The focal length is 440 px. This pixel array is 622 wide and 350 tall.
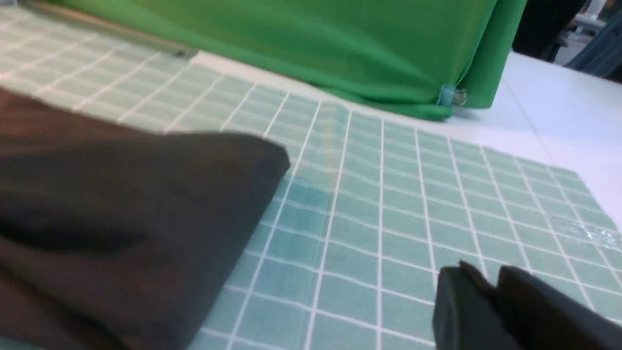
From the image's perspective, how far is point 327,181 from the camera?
0.411 meters

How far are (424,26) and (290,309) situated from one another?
15.84 inches

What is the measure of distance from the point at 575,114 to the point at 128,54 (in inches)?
26.00

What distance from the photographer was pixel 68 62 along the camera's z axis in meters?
0.503

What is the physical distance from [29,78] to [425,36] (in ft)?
1.467

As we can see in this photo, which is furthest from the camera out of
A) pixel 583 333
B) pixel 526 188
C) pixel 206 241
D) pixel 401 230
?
pixel 526 188

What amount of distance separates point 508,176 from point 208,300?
369mm

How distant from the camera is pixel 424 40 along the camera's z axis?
0.547 m

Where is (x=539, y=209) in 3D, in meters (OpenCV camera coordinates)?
(0.232, 0.029, 0.444)

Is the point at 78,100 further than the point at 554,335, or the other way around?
the point at 78,100

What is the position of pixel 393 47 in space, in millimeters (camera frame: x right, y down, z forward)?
(109, -169, 560)

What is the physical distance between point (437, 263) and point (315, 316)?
4.63 inches

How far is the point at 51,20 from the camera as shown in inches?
23.29

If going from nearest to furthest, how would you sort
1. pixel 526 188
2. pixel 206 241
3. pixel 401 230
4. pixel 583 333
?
pixel 583 333 → pixel 206 241 → pixel 401 230 → pixel 526 188

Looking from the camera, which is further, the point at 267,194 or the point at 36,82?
the point at 36,82

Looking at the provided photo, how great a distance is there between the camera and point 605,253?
401 millimetres

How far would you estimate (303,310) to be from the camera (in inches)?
11.15

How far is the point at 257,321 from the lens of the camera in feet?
0.888

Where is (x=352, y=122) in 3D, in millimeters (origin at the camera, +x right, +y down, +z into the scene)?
(53, -69, 524)

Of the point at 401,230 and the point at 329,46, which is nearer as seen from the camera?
the point at 401,230

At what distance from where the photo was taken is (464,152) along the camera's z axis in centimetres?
51.5

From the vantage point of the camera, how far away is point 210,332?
0.258 metres

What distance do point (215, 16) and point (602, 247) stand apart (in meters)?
0.507
